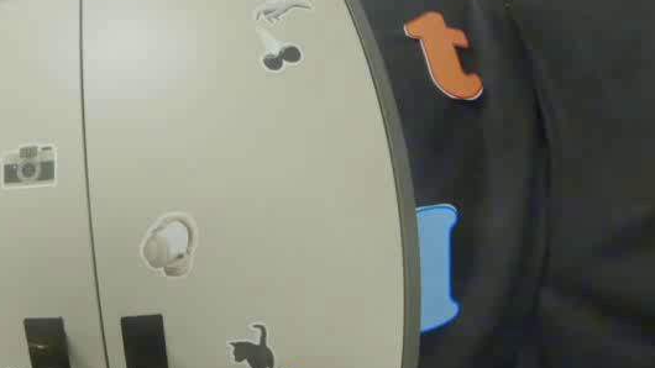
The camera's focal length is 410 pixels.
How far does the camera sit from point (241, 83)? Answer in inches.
Point (241, 83) sits 8.9 in from the camera.
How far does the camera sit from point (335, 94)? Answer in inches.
Point (335, 94) sits 9.7 in from the camera.
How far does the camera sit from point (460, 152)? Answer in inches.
Point (460, 152) sits 25.4 in from the camera.
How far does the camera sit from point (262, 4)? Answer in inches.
Point (262, 4) sits 9.6 in from the camera.
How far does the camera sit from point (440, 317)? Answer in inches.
Point (440, 317) sits 23.7 in from the camera.
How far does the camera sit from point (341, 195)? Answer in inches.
Point (341, 195) sits 9.2 in from the camera.
